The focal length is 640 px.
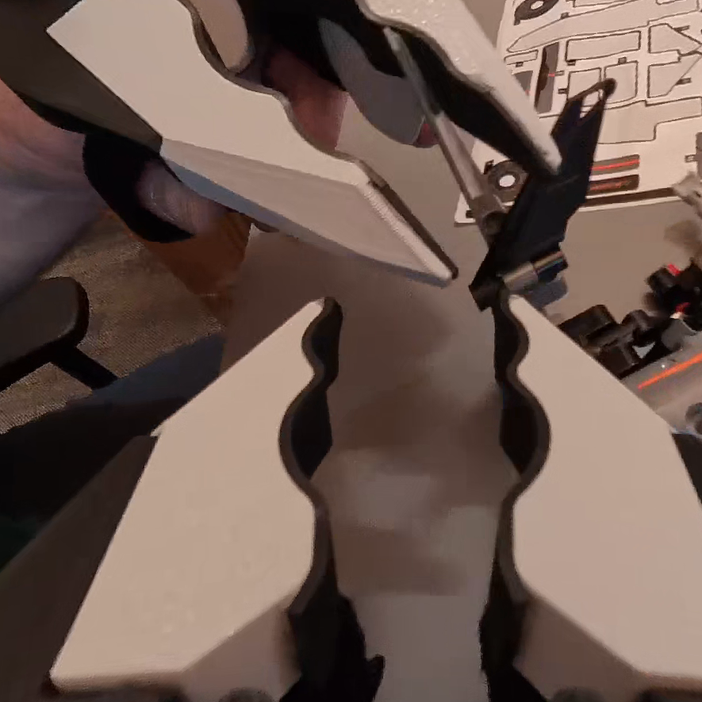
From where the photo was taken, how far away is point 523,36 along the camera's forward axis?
306mm

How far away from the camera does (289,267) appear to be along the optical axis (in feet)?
0.939

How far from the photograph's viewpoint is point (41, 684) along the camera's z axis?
6.4cm

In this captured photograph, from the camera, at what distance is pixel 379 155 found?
0.993ft

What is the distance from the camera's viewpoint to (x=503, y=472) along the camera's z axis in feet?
0.617

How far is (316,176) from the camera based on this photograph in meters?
0.128

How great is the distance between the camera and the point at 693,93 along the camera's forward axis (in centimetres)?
23.7
